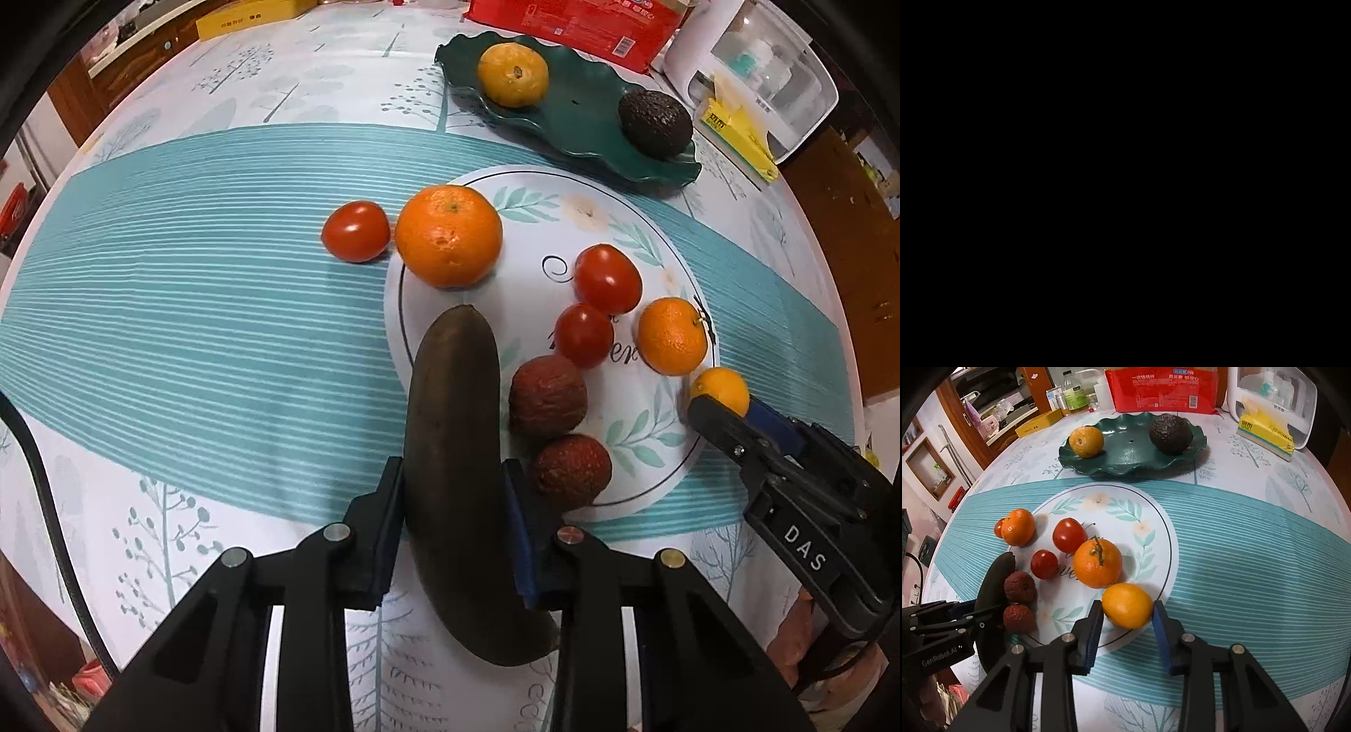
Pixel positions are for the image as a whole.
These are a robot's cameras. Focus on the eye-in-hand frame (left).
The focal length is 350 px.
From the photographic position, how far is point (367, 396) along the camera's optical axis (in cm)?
13.6

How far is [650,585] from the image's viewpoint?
0.198 feet

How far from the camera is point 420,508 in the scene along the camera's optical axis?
0.096 meters

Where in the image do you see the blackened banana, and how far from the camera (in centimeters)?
(458, 450), 9.8 centimeters

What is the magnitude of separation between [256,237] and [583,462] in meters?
0.180

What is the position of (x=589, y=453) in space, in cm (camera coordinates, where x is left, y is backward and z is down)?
(-5.1, -11.7, 2.6)

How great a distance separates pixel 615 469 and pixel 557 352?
61 millimetres

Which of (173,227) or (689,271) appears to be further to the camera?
(689,271)

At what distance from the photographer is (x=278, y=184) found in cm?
15.6

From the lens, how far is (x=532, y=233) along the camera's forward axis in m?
0.169

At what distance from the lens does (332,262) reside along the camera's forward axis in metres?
0.148

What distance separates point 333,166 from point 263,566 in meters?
0.195

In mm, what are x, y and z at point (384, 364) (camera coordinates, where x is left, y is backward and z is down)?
(26, -140, -7)

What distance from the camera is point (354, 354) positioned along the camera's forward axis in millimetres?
139

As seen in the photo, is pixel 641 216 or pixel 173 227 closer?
pixel 173 227

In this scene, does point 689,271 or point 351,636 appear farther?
point 689,271

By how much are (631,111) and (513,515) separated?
0.294m

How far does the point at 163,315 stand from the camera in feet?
0.421
